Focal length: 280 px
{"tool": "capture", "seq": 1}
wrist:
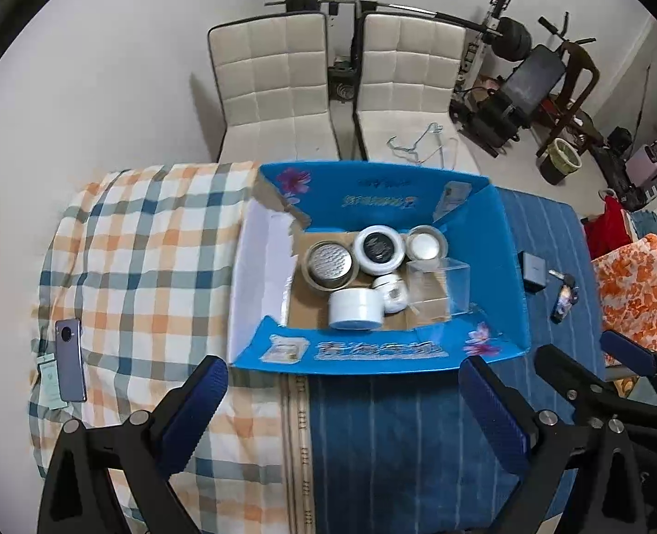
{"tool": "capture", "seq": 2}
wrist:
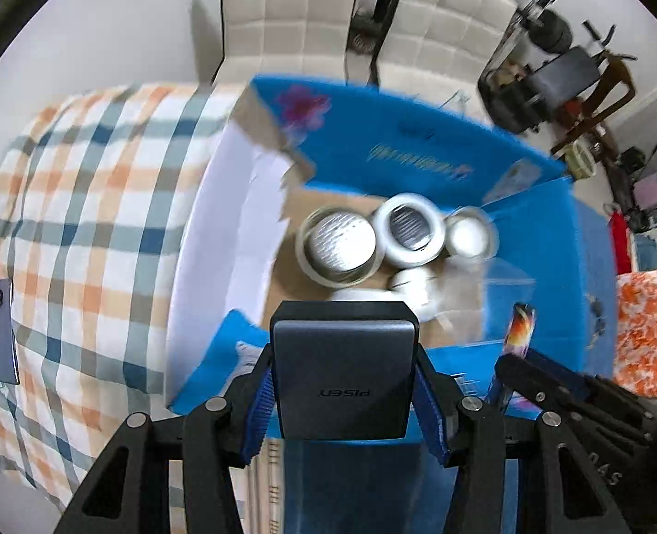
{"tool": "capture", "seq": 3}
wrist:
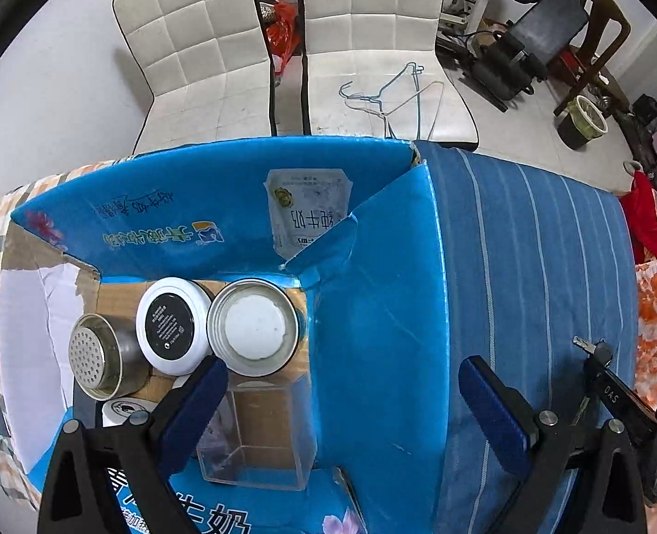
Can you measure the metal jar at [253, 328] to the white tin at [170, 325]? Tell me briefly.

Straight line: 67 mm.

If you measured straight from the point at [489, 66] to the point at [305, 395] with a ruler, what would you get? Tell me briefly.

~1564 mm

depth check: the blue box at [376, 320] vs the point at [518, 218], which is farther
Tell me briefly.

Farther: the point at [518, 218]

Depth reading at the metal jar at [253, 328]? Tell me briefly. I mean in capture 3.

Somewhere near 177 mm.

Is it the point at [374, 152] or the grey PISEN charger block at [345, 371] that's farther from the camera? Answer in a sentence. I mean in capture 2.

The point at [374, 152] is further away.

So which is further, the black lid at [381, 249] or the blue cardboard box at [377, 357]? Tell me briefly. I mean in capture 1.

The black lid.

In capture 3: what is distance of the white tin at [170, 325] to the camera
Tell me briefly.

Approximately 181 mm.

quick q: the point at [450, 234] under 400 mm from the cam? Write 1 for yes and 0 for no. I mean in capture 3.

1

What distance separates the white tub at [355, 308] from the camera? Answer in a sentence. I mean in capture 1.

It's 333 mm away.

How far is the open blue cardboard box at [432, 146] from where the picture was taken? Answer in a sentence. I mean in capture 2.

I'd say 232 mm.

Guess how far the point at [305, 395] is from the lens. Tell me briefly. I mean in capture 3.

Roughly 185 mm from the viewpoint.

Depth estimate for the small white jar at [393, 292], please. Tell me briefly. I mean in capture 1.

Around 379 mm.

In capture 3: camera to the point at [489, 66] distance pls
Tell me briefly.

About 955 mm from the camera.

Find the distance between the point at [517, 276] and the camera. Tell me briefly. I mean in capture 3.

203 mm or so.

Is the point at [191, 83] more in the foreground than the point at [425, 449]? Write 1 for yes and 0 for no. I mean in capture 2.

0

